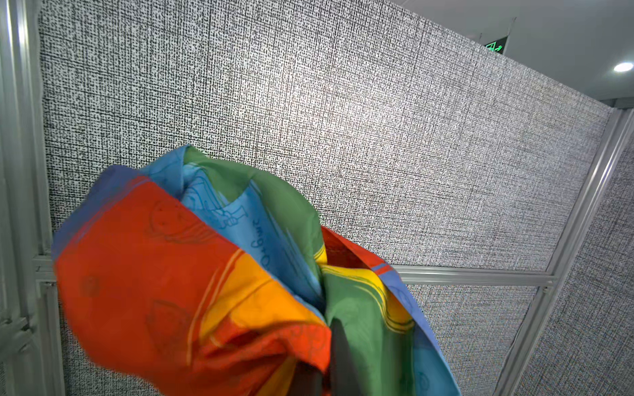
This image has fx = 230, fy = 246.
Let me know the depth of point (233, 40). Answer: 35.4 cm.
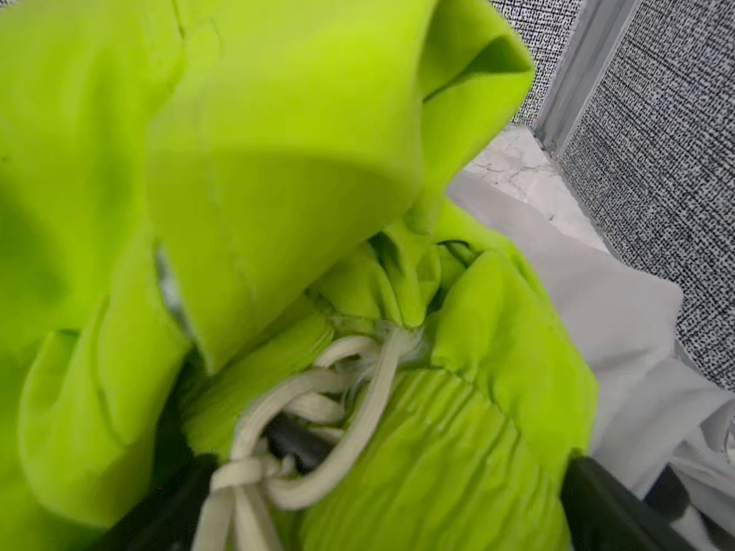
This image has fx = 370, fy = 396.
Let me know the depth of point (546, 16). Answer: 37.9 cm.
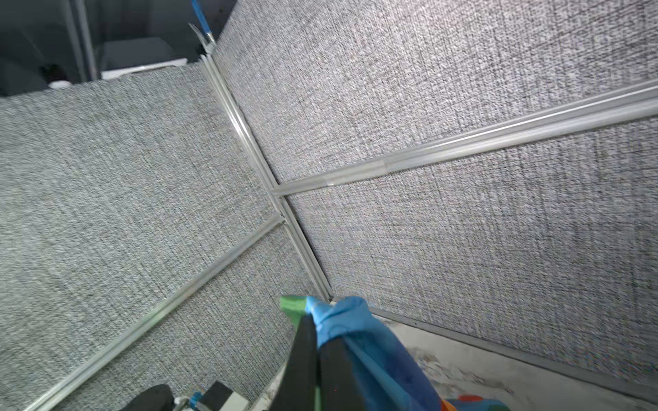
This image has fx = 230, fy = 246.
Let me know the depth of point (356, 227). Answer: 71.7 cm.
